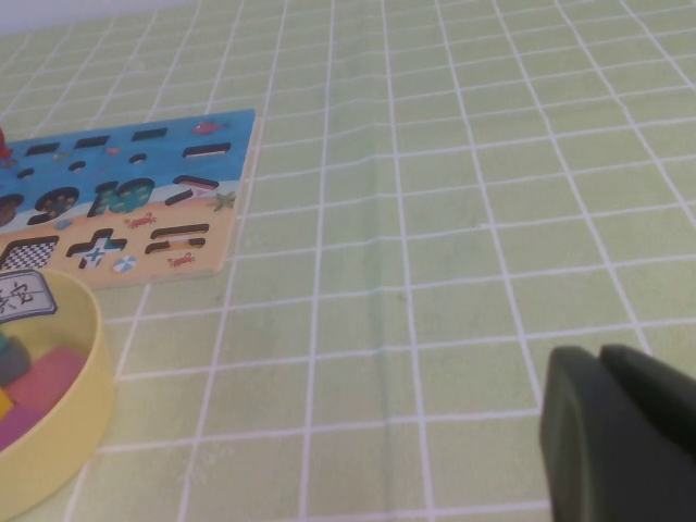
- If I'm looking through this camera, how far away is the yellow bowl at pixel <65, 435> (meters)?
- The yellow bowl at pixel <65, 435> sits about 0.254 meters away.
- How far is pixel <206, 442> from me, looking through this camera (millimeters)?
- 273 millimeters, roughly.
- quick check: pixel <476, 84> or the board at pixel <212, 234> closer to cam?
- Looks like the board at pixel <212, 234>.
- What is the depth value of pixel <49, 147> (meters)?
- Estimated at 0.500 meters.
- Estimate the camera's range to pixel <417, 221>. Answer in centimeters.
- Approximately 36.1 centimeters.
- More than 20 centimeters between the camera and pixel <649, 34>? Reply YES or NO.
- YES.
